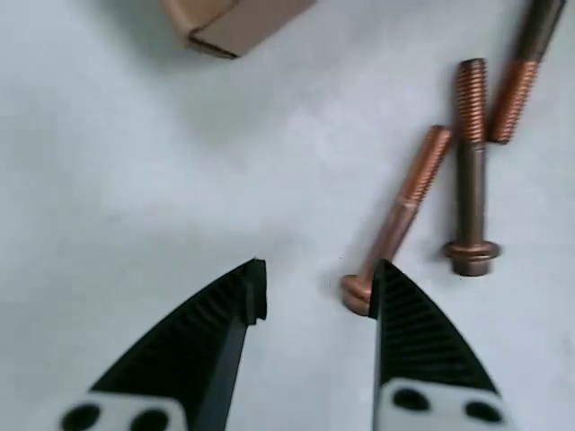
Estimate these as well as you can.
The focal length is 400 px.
**What's the distance from my viewpoint to the spot at pixel column 371, row 250?
(A) 1.4 inches (B) 6.5 inches (C) 13.9 inches (D) 3.1 inches**
B

**Compute the depth of the spot at pixel column 5, row 124 in camera coordinates.
(A) 6.7 inches (B) 12.1 inches**
A

**What's the 3D distance the spot at pixel column 110, row 198 to the spot at pixel column 371, row 250?
(A) 2.2 inches (B) 4.4 inches (C) 1.1 inches (D) 0.6 inches**
B

**What depth does the camera see the spot at pixel column 110, row 198 at?
(A) 32.8 inches (B) 6.9 inches (C) 3.1 inches (D) 15.0 inches**
B

**Tell me the distance between the spot at pixel column 305, row 27 and the spot at pixel column 553, row 327.
(A) 6.0 inches (B) 13.1 inches (C) 61.6 inches (D) 28.4 inches**
A

**What distance is the spot at pixel column 487, row 61 from the camera at?
(A) 9.9 inches (B) 5.5 inches**
B

